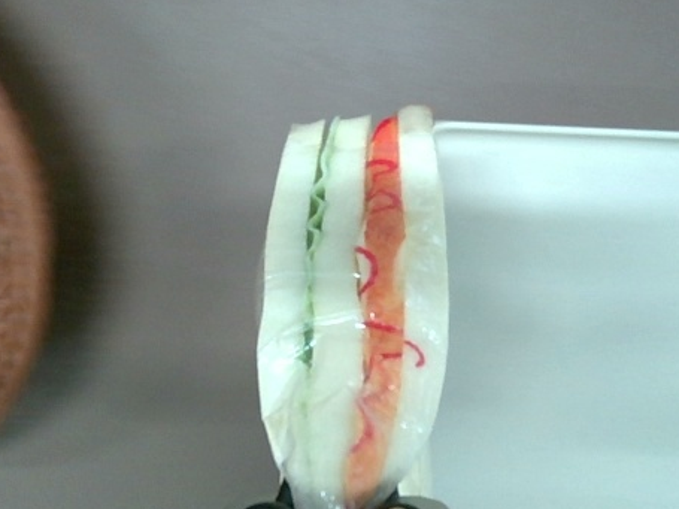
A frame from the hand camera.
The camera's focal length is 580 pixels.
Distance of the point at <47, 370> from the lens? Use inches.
approximately 13.5in
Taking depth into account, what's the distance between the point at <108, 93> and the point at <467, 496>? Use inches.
approximately 11.6in
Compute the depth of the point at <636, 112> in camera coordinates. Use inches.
approximately 10.7in
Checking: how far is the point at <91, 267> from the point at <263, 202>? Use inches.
approximately 4.0in
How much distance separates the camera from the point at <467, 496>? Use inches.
approximately 13.0in
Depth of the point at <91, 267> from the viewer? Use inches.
approximately 12.8in
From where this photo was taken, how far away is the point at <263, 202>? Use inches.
approximately 12.1in
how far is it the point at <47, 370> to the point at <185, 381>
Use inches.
approximately 3.2in
